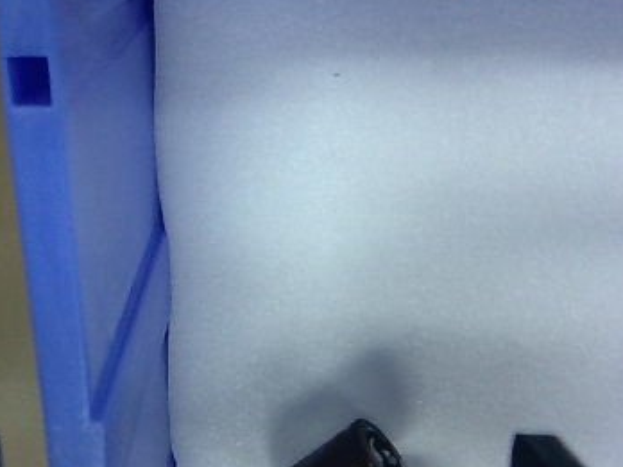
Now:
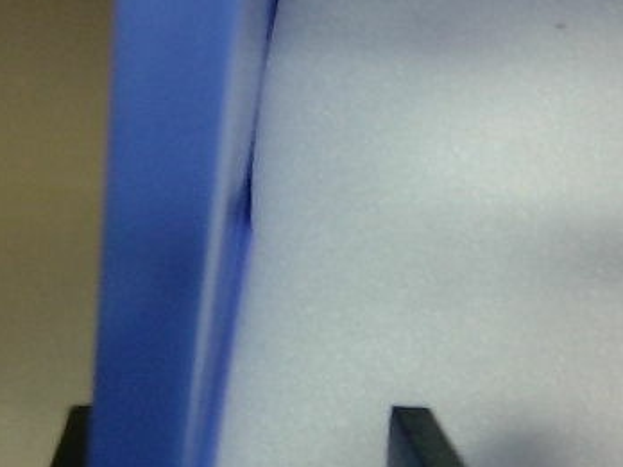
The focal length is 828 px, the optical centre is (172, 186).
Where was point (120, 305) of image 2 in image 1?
[33, 288]
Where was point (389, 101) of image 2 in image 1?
[239, 135]
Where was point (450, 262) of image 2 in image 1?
[301, 237]
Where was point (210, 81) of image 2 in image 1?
[56, 175]
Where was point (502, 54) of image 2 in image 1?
[306, 95]
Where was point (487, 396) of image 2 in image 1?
[346, 326]
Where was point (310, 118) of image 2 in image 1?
[189, 154]
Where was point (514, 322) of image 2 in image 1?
[353, 273]
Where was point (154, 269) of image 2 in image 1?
[47, 268]
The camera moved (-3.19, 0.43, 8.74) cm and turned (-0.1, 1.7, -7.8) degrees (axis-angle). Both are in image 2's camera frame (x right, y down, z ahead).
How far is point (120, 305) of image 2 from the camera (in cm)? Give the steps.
In image 1: (33, 288)
Lens distortion: small
Corrected for the turn = (33, 288) rotated by (0.1, -1.7, 7.8) degrees = (-5, 266)
Parallax in x = -5 - 120 = -125 px
Pixels from centre = -5 - 172 = -177 px
Depth = (focal length * move right - pixels from centre * move ahead) / parallax = (828 * (-3.19) - (-177) * 8.74) / (-125) = (-2641.32 - (-1546.98)) / (-125) = -1094.34 / (-125) = 8.8 cm
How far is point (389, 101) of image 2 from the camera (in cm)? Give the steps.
In image 1: (239, 135)
Lens distortion: small
Corrected for the turn = (239, 135) rotated by (0.1, -1.7, 7.8) degrees = (221, 142)
Parallax in x = 221 - 389 = -168 px
Pixels from centre = 221 - 172 = 49 px
Depth = (focal length * move right - pixels from centre * move ahead) / parallax = (828 * (-3.19) - 49 * 8.74) / (-168) = (-2641.32 - 428.26) / (-168) = -3069.58 / (-168) = 18.3 cm
